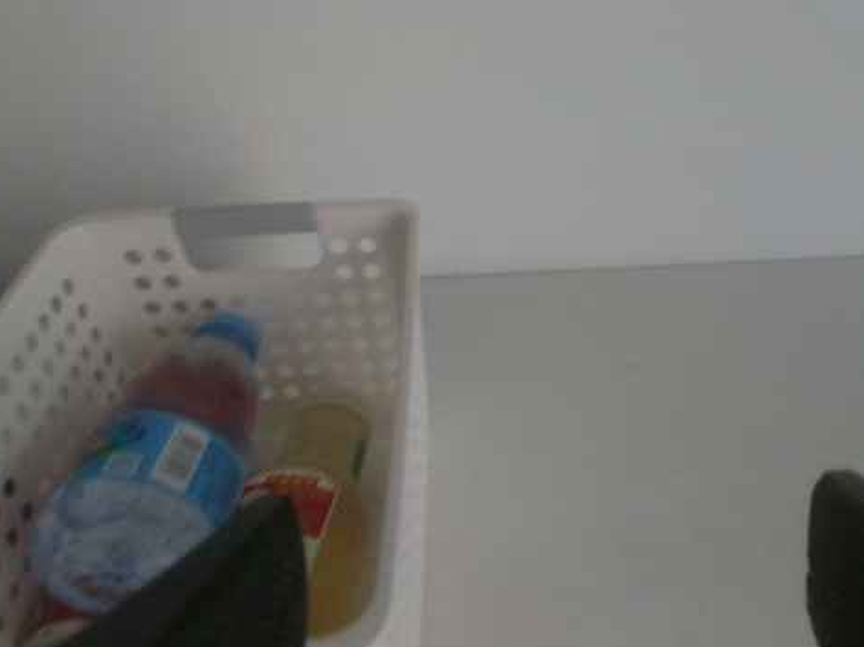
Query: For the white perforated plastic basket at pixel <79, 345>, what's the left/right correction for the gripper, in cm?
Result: Looks like 23.4 cm left.
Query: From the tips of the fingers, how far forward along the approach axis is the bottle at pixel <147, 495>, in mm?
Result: Approx. 177 mm.
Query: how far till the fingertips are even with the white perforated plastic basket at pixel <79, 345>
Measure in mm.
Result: The white perforated plastic basket at pixel <79, 345>: 289 mm.
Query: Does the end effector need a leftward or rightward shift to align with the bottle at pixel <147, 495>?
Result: Left, as far as I can tell.
